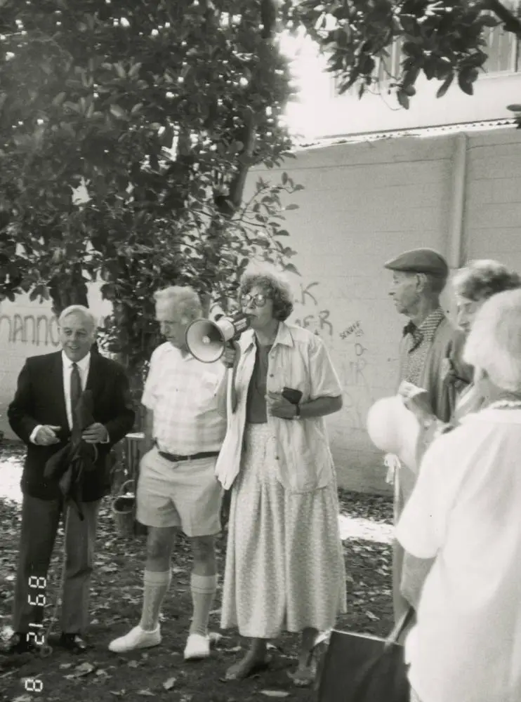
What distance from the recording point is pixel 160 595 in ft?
17.9

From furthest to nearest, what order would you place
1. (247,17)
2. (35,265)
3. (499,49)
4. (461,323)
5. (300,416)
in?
(499,49), (35,265), (247,17), (300,416), (461,323)

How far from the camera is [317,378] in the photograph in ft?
16.4

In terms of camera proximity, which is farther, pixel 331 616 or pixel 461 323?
pixel 331 616

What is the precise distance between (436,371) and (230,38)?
2.76 metres

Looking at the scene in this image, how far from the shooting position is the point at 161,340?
7.57m

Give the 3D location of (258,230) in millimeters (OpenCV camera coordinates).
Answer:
(-15, -1032, 8312)

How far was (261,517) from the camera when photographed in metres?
4.91

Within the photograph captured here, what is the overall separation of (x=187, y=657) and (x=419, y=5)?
137 inches

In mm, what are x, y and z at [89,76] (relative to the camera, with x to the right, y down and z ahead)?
(-878, -1411, 4977)

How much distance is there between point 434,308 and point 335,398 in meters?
0.76

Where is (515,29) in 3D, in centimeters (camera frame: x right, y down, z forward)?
(92, -116, 351)

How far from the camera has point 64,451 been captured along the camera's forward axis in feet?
17.0

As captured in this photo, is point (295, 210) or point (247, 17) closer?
point (247, 17)

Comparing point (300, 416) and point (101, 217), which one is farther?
point (101, 217)

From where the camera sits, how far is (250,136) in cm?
717

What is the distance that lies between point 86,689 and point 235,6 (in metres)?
3.74

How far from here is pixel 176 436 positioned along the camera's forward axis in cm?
530

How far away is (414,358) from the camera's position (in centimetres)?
451

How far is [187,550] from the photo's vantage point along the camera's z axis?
754cm

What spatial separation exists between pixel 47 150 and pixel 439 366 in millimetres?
2318

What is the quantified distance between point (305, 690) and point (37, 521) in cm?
168

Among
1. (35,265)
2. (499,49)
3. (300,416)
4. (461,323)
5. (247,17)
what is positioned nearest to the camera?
(461,323)
